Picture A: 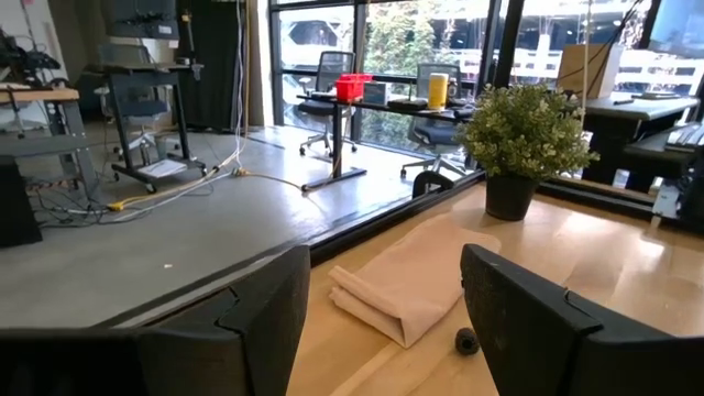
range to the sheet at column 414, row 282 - 0.41 metres
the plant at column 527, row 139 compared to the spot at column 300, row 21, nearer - the plant at column 527, row 139
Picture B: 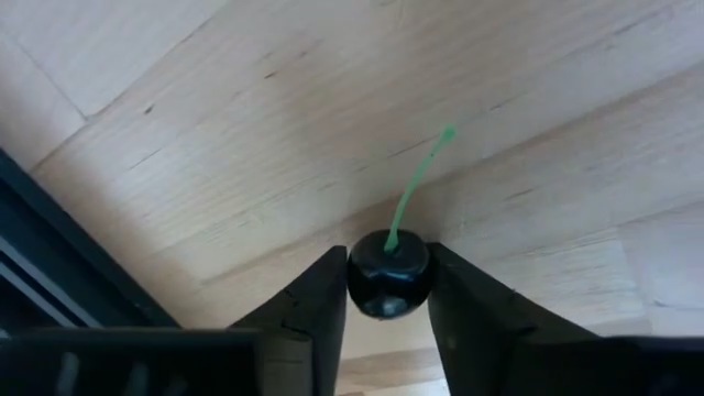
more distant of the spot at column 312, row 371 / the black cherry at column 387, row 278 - the black cherry at column 387, row 278
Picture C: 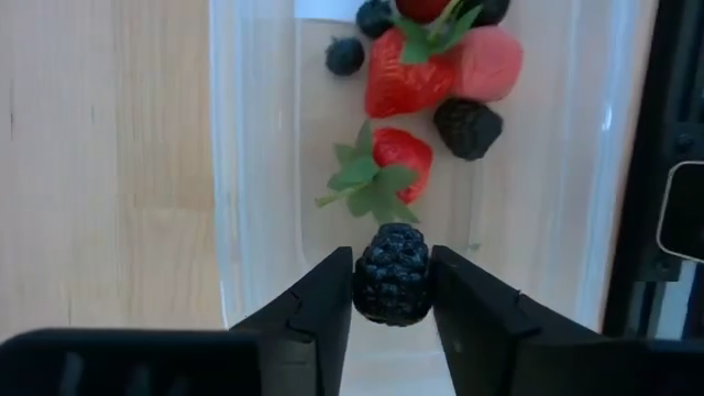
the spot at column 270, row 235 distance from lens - 0.15 metres
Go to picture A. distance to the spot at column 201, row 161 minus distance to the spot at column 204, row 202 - 0.80 metres
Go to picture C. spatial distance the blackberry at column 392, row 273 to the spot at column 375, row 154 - 0.06 metres
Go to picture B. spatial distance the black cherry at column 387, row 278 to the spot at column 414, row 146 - 0.03 metres
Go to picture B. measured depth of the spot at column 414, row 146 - 0.08 metres
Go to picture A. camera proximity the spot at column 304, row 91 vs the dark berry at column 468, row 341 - the dark berry at column 468, row 341
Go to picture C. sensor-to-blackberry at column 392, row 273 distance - 0.09 metres
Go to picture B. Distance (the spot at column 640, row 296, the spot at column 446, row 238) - 0.05 metres
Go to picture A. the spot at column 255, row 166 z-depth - 3.44 metres
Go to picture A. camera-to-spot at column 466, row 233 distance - 0.51 metres
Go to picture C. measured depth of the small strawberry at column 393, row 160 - 0.14 metres
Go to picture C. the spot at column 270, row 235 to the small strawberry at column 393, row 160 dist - 0.06 metres
